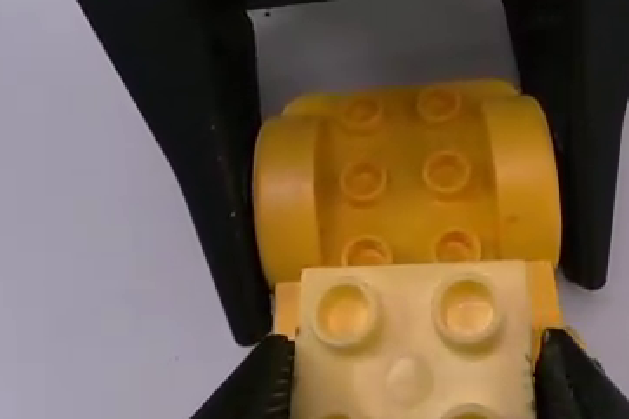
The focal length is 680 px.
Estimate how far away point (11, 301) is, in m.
0.147
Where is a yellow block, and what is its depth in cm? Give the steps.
Pixel: (438, 172)
Edges: (255, 192), (555, 170)
Span in the image = √((555 - 255)² + (192 - 170)²) = 301 px
Actual span ≈ 5.3 cm
Distance = focal length · actual span / span in the image = 680 · 5.3 / 301 = 12.0 cm
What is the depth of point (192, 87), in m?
0.110
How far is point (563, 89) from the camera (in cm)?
12.4
